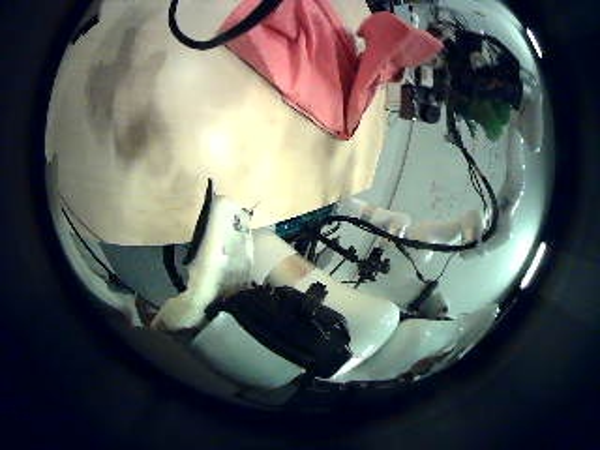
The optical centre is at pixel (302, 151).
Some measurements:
distance from camera to the spot at pixel column 364, row 141? Answer: Relative to the camera, the spot at pixel column 364, row 141 sits at a depth of 54.5 centimeters.
Estimate how far from the lens the spot at pixel column 289, row 32 is. Answer: The z-distance from the camera to the spot at pixel column 289, row 32 is 15.4 centimeters.
For this image, determine the depth of the spot at pixel column 345, row 177. Answer: The distance between the lens and the spot at pixel column 345, row 177 is 48.8 centimeters.
Checking: how far is the spot at pixel column 248, row 197 from the spot at pixel column 364, row 141? Answer: The spot at pixel column 248, row 197 and the spot at pixel column 364, row 141 sit about 48.9 centimeters from each other.
